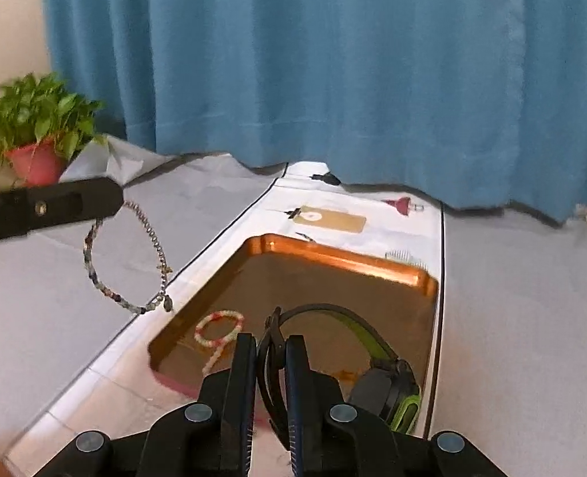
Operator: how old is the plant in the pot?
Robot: Can't tell the plant's age from a photo.
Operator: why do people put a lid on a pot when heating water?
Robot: It traps heat and steam, so the water boils faster.
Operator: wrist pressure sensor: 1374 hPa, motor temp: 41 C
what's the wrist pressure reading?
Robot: 1374 hPa
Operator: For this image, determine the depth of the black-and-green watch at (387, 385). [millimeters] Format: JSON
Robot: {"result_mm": 123}
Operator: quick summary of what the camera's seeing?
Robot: A dark gripper is over a copper-rimmed tray on a pale printed surface, with a black-and-green looped item by the jaws, a beaded loop at left, and a potted plant and blue curtain behind.
